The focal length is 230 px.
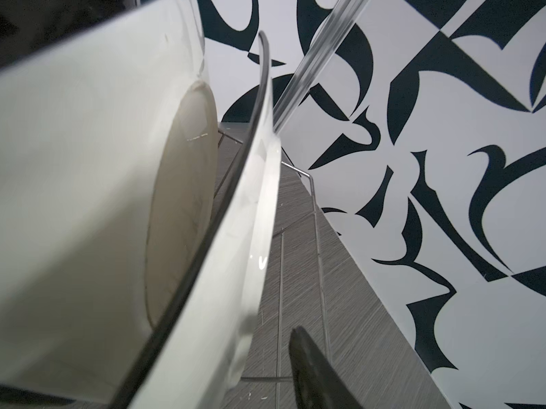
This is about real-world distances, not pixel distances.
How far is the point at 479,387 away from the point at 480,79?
1.511 ft

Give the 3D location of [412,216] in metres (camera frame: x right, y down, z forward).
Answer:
(0.246, 0.021, 0.450)

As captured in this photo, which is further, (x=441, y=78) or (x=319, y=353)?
(x=441, y=78)

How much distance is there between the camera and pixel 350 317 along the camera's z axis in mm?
377

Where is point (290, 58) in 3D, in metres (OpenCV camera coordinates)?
(0.031, -0.279, 0.480)

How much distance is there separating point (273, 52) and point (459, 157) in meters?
0.354

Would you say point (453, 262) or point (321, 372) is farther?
point (453, 262)

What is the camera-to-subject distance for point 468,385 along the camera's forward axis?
0.442 metres

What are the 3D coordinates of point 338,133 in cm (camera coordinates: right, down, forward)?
(13.5, -14.1, 51.3)

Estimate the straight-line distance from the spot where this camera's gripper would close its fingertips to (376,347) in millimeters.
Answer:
365

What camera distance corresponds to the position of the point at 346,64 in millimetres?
478

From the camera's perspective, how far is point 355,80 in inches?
18.60

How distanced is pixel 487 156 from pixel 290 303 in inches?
13.61

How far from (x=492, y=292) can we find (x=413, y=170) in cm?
20.5

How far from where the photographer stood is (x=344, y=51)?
1.560ft

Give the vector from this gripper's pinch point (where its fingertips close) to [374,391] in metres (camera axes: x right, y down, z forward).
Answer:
(0.149, 0.187, 0.238)

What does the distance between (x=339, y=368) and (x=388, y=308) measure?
0.242 m

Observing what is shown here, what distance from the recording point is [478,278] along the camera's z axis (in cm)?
40.6

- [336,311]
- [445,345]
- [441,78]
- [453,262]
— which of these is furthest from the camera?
[445,345]

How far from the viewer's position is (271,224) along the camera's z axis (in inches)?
3.24

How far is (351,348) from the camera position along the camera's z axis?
0.348 metres

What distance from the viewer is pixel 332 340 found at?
1.100ft

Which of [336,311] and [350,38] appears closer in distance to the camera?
[336,311]

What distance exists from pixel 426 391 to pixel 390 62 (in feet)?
1.648

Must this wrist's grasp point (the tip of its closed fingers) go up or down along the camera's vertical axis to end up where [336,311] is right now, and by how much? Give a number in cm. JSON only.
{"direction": "down", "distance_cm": 10.4}

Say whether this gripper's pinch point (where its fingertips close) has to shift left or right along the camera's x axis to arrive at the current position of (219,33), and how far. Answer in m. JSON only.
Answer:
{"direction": "left", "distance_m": 0.071}

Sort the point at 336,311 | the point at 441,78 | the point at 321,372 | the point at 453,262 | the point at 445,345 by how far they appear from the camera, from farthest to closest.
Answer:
the point at 445,345 > the point at 453,262 > the point at 441,78 > the point at 336,311 > the point at 321,372
